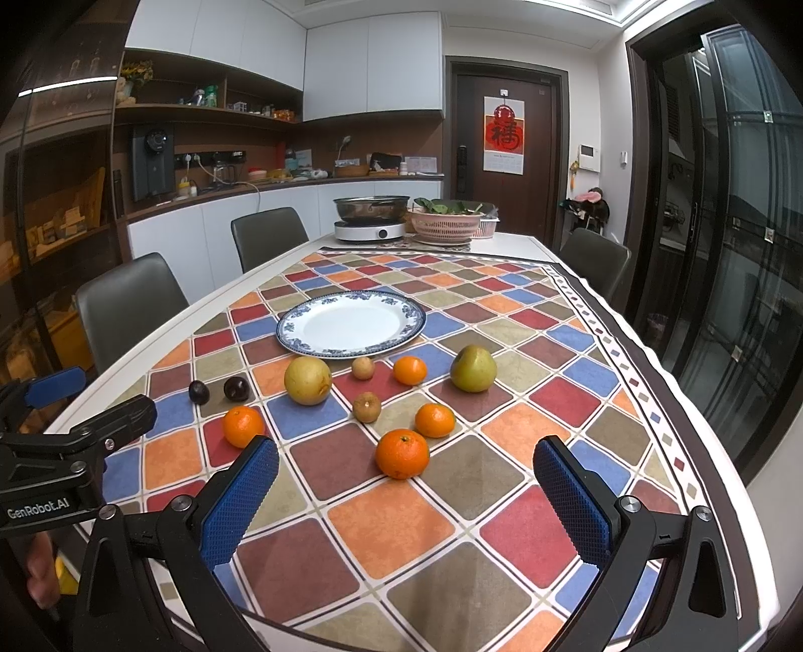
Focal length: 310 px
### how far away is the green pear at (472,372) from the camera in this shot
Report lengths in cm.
30.0 cm

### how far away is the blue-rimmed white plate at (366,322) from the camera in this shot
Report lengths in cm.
46.0 cm

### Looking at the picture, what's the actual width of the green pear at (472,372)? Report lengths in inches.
1.8 in

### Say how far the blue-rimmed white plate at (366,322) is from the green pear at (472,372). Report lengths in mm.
211 mm

